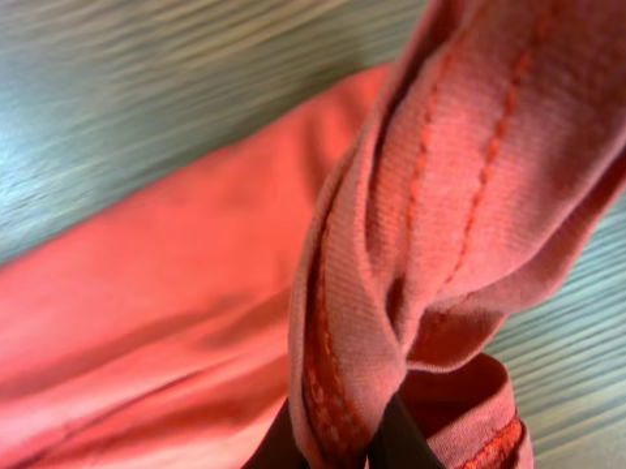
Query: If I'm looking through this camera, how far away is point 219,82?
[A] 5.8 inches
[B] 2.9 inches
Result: A
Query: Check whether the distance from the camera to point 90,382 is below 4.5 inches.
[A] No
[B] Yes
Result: A
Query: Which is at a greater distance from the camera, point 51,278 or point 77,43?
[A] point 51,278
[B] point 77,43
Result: A
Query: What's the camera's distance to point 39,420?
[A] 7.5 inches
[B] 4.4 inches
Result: A
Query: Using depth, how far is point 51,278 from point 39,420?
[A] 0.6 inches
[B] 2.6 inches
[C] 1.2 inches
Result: B
